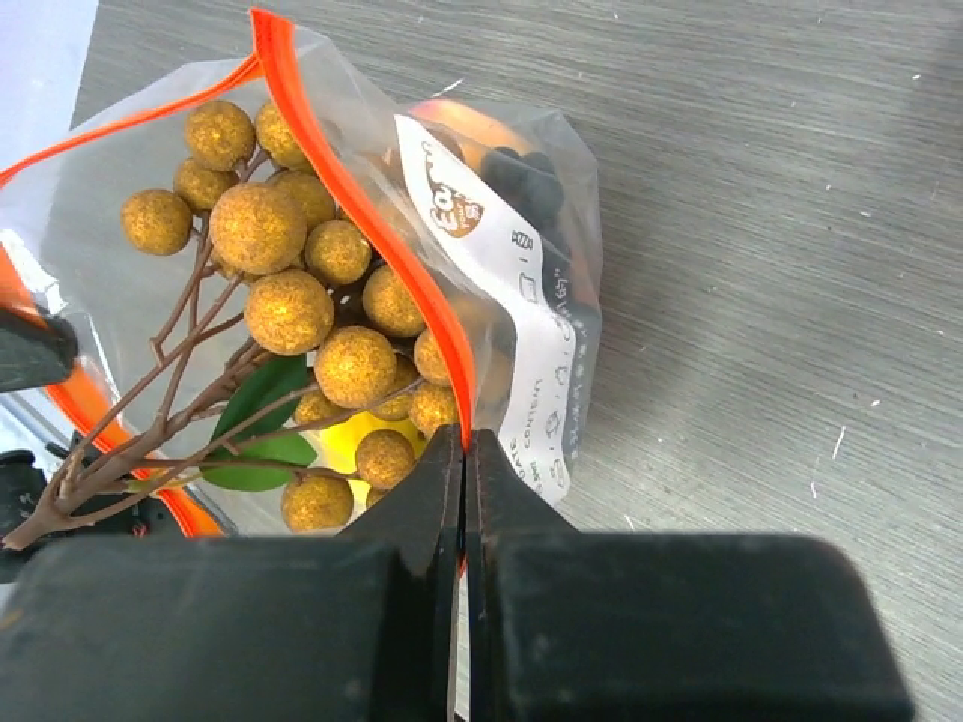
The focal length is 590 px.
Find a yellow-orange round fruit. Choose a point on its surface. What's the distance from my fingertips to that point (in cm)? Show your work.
Where the fingertips would meet: at (464, 438), depth ≈ 14.9 cm
Yellow-orange round fruit: at (289, 309), depth ≈ 17.4 cm
Ahead = object depth - fingertip depth = 17.4 - 14.9 = 2.5 cm
Right of the fingertips ≈ -5.2 cm
Down from the fingertips ≈ -3.5 cm
Total distance = √(ahead² + right² + down²) = √(2.5² + (-5.2)² + (-3.5)²) = 6.7 cm
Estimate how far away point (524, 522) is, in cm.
8.5
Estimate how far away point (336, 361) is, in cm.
18.3
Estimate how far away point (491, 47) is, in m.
0.373
